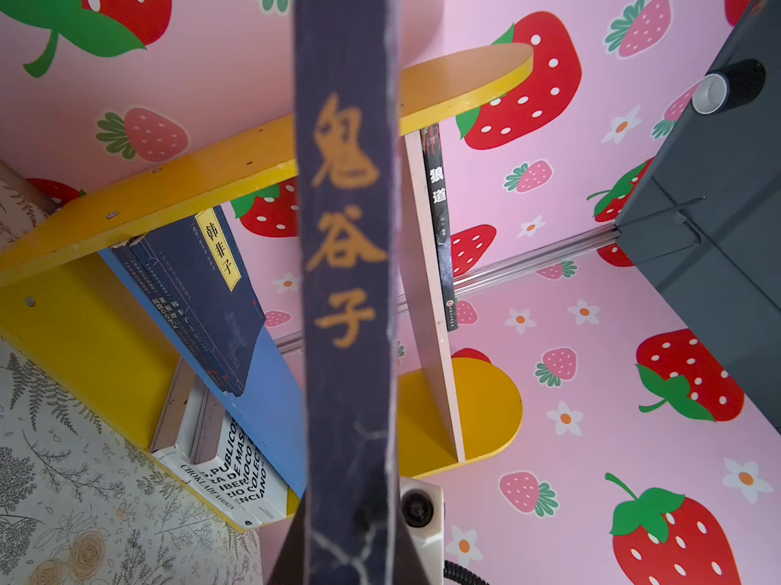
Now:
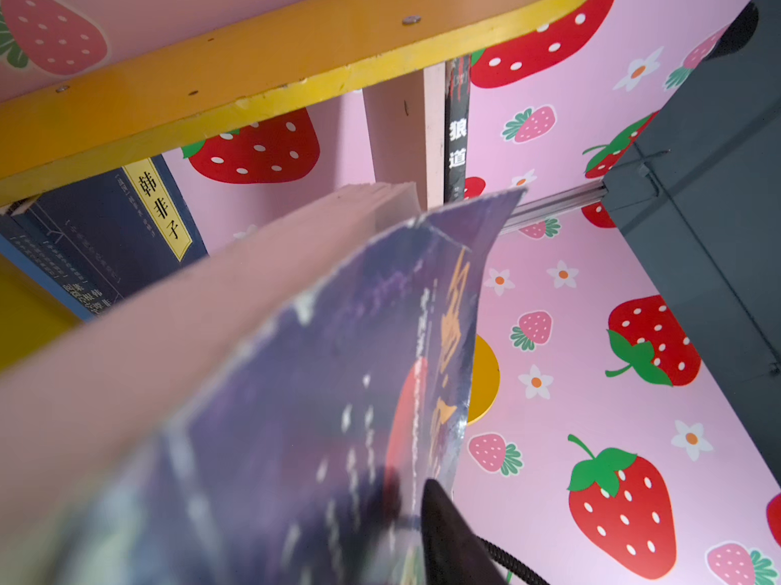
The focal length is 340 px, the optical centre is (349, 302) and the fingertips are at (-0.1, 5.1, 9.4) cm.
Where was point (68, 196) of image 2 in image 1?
[161, 237]
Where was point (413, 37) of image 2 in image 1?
[398, 116]
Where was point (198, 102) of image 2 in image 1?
[252, 168]
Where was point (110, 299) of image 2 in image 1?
[183, 309]
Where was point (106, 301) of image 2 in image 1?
[180, 311]
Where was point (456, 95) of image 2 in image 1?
[431, 151]
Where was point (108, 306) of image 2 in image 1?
[181, 316]
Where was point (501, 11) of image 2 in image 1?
[457, 94]
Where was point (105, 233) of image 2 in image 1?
[182, 263]
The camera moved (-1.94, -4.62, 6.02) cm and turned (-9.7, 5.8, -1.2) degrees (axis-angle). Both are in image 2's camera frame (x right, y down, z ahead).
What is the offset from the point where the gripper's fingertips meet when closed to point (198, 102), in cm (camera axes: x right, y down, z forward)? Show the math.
In image 1: (252, 168)
Lens distortion: small
Corrected for the turn = (252, 168) rotated by (9.7, -5.8, 1.2) degrees = (207, 87)
Disparity in y = 87 - 102 = -15 px
Pixels from centre = 87 - 302 = -215 px
Depth = (focal length * move down - pixels from centre * move ahead) / disparity = (340 * (-4.62) - (-215) * 6.02) / (-15) = (-1570.8 - (-1294.3)) / (-15) = -276.5 / (-15) = 18.4 cm
Right of the camera: about -8.2 cm
Down from the camera: about -10.1 cm
Offset = (right, down, depth) - fingertips = (-8.2, -10.1, 18.4) - (-0.1, 5.1, 9.4) = (-8.1, -15.2, 9.0) cm
Between the fingers? no
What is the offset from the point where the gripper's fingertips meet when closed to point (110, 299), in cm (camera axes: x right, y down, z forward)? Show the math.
In image 1: (183, 309)
Lens distortion: small
Corrected for the turn = (183, 309) rotated by (9.7, -5.8, 1.2) degrees = (136, 246)
Disparity in y = 246 - 299 = -53 px
Pixels from centre = 246 - 302 = -56 px
Depth = (focal length * move down - pixels from centre * move ahead) / disparity = (340 * (-4.62) - (-56) * 6.02) / (-53) = (-1570.8 - (-337.12)) / (-53) = -1233.68 / (-53) = 23.3 cm
Right of the camera = (x - centre x) * depth / focal length = (110 - 349) * 23.3 / 340 = -16.4 cm
Down from the camera = (y - centre y) * depth / focal length = (299 - 302) * 23.3 / 340 = -0.2 cm
Offset = (right, down, depth) - fingertips = (-16.4, -0.2, 23.3) - (-0.1, 5.1, 9.4) = (-16.3, -5.3, 13.9) cm
Between the fingers? no
